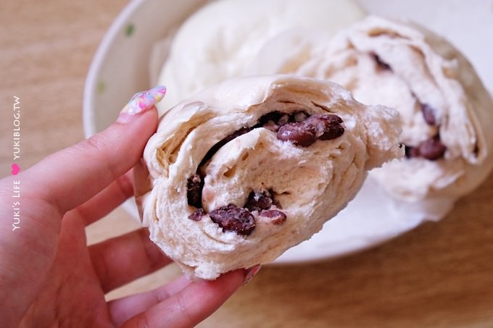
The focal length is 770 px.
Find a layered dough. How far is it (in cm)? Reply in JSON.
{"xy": [257, 169], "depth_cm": 26.5}
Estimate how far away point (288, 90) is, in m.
0.26
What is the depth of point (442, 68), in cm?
33.1
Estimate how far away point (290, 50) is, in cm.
37.6
